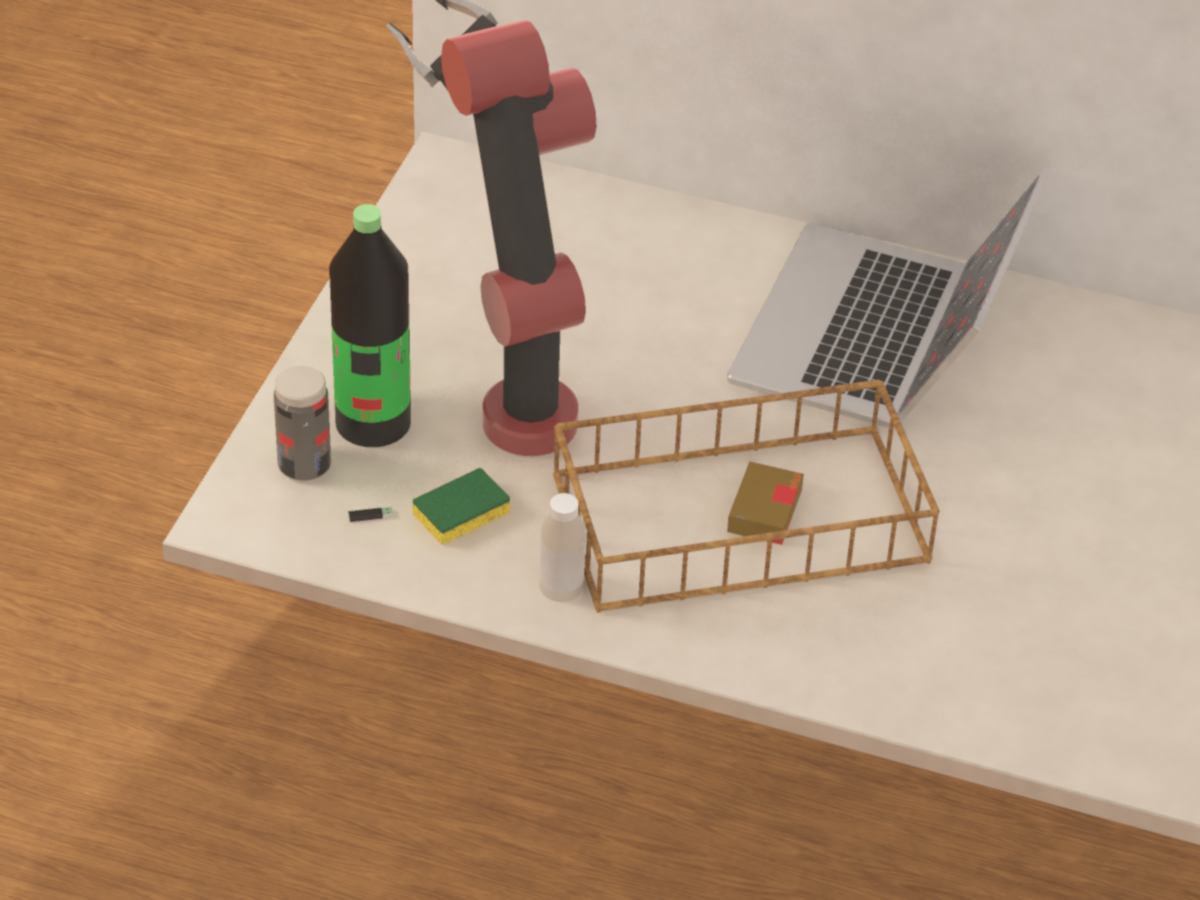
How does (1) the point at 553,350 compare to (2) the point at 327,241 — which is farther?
(2) the point at 327,241

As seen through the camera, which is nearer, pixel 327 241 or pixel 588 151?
pixel 588 151

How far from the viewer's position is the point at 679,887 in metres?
3.73

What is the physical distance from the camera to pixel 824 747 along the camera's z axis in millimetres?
3904

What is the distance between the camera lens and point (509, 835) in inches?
148.81

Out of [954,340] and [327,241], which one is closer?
[954,340]

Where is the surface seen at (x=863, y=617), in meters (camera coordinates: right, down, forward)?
(0.288, 0.183, 3.225)

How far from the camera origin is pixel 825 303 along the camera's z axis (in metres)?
3.58

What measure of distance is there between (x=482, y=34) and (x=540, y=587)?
60.3cm

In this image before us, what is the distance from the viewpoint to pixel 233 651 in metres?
3.99

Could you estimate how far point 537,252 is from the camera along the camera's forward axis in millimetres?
3244

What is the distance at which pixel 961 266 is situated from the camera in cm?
364.2

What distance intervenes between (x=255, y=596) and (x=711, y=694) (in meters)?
1.10

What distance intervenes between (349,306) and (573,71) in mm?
357

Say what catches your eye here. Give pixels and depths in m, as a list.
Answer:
- laptop (873, 315): 3.568 m
- USB stick (370, 514): 3.305 m

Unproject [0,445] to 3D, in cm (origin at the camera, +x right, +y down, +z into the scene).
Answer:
(-86.6, -0.7, 426.6)

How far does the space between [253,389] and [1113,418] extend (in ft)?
4.70

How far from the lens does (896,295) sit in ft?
11.80
